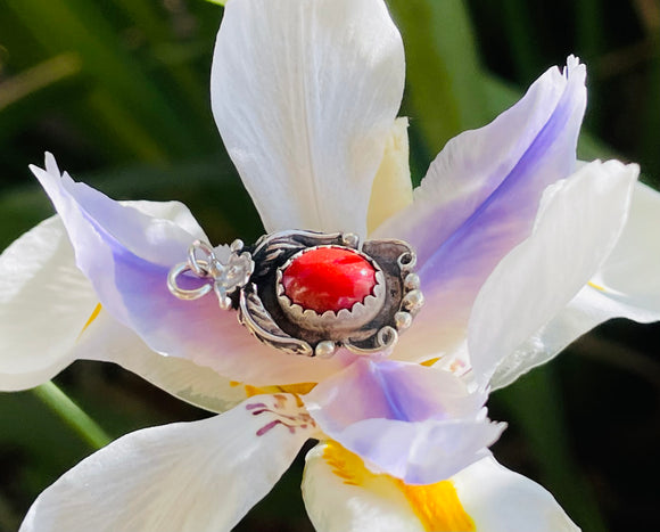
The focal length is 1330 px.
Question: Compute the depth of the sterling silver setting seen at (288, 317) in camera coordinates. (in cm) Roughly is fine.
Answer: 16 centimetres from the camera.

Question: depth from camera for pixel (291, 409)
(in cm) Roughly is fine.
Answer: 16 centimetres from the camera.

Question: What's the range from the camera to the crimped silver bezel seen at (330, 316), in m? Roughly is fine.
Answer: The depth is 0.15 metres.

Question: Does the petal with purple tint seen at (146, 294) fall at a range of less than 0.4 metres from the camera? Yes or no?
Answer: Yes

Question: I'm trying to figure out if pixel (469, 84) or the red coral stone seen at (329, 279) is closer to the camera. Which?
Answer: That's the red coral stone seen at (329, 279).

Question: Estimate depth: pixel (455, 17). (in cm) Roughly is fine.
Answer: About 21 centimetres.

